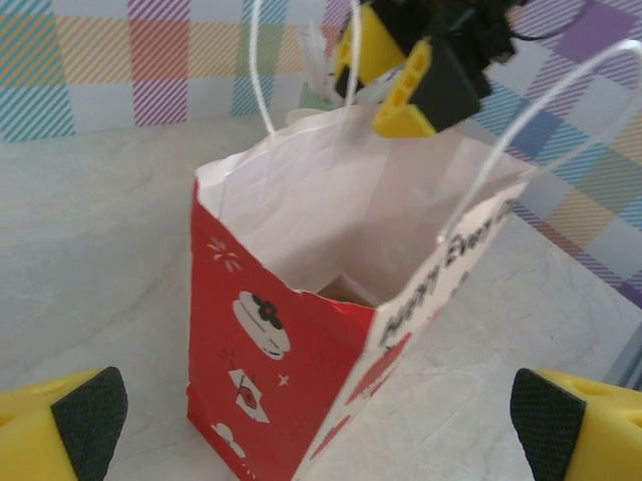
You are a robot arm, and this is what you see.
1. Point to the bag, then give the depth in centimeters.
(x=291, y=331), 18.2 cm
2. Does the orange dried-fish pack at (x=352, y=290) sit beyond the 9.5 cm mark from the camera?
can't see any orange dried-fish pack
